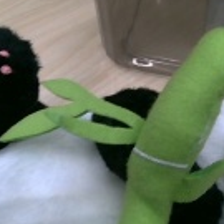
Say the depth of the spot at pixel (103,93). I need it in millimeters. Roughly is fine.
268
Could you check if the spot at pixel (201,5) is closer to the camera than 100 millimetres? Write 1 for yes and 0 for no.
0
Estimate depth: the spot at pixel (27,9). I need it in millimeters. Roughly is fine.
323
The spot at pixel (143,49) is how far from the camera? I need it in millimeters. Roughly is fine.
265
Estimate depth: the spot at pixel (90,85). I need it in millimeters. Roughly is fine.
273
Where along the depth axis is the spot at pixel (100,42), counting from the camera? I need it in millimeters. Roughly is fine.
297
Less than 180 millimetres between the lens and the spot at pixel (52,103)? Write 1 for yes and 0 for no.
0
